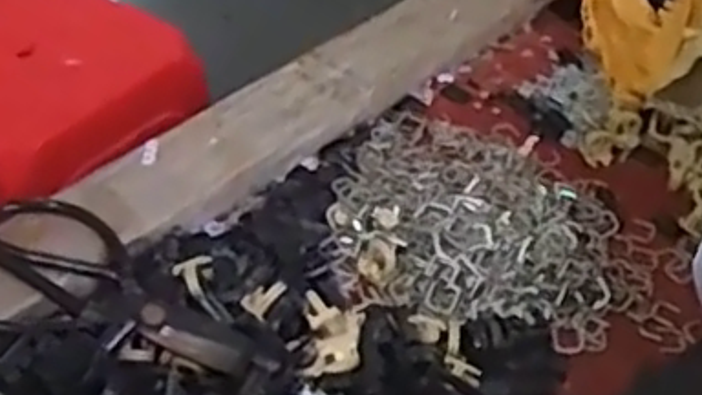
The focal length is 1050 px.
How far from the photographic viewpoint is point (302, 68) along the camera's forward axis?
29.73 inches

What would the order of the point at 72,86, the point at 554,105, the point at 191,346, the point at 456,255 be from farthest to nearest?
1. the point at 72,86
2. the point at 554,105
3. the point at 456,255
4. the point at 191,346

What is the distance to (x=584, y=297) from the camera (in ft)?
2.112

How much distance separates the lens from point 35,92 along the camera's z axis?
121.1 cm

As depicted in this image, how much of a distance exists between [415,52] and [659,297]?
263mm

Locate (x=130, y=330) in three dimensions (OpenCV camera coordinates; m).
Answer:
(-0.117, 0.071, 0.566)

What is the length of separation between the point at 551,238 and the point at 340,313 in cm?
14.6

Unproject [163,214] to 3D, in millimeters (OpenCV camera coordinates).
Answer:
(-113, 10, 637)

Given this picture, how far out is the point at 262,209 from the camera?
0.689m

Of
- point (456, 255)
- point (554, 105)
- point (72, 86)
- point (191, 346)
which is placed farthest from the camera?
point (72, 86)

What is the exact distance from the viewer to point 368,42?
30.62 inches

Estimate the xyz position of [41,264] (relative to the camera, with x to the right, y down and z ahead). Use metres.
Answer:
(-0.176, 0.038, 0.605)

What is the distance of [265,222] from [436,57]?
20.9 cm

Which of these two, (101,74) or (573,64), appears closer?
(573,64)

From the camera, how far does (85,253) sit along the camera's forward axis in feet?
2.049

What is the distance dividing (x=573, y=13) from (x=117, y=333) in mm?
500

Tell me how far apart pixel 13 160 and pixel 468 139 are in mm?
505

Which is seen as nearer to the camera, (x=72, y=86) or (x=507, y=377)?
(x=507, y=377)

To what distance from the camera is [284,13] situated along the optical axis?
2196 millimetres

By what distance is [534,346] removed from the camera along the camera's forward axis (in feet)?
2.010

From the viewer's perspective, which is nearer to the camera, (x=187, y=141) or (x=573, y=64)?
(x=187, y=141)

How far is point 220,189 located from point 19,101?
624 millimetres

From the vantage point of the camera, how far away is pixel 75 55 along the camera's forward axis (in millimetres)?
1224
